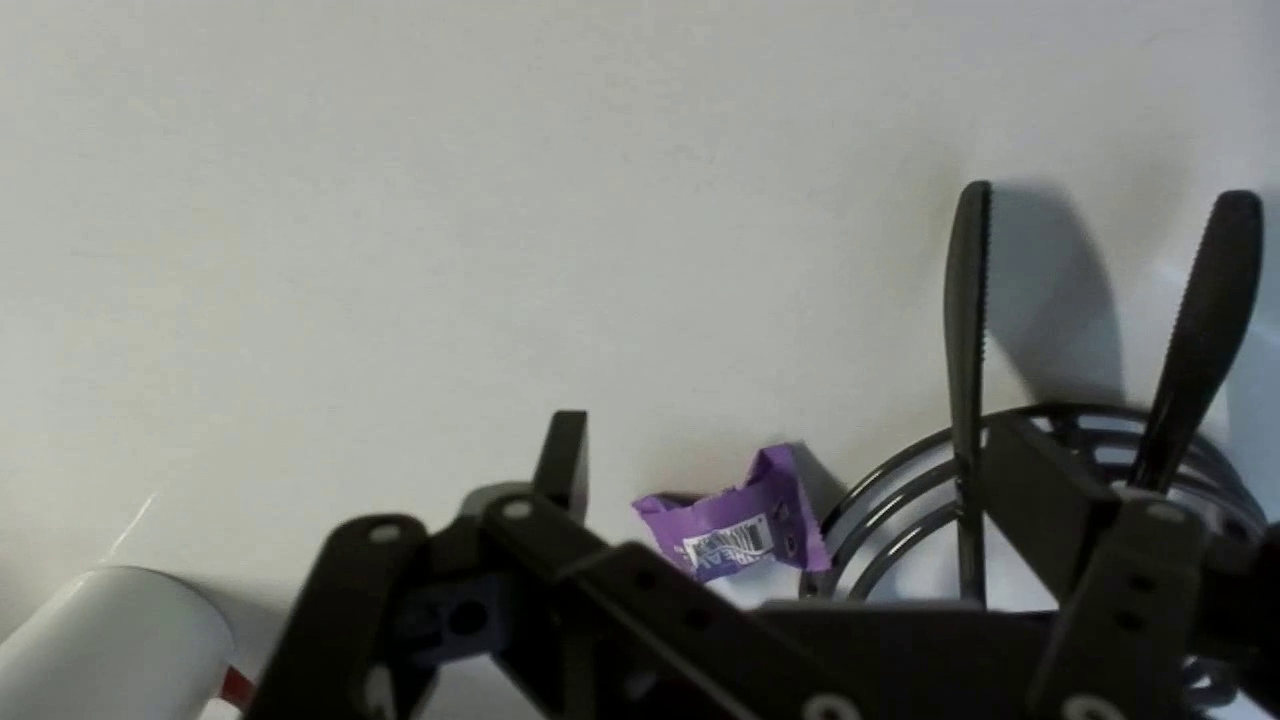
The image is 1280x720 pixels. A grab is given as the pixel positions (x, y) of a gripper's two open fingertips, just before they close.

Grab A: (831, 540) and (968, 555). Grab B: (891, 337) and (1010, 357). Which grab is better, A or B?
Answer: B

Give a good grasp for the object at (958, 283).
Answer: [[898, 401], [987, 409]]

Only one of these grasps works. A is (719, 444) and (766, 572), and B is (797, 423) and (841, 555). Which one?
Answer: A

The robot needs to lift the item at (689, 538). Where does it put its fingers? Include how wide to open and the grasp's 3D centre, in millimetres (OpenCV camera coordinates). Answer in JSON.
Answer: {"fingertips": [[697, 455], [754, 573]], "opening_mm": 61, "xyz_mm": [31, 57, 272]}

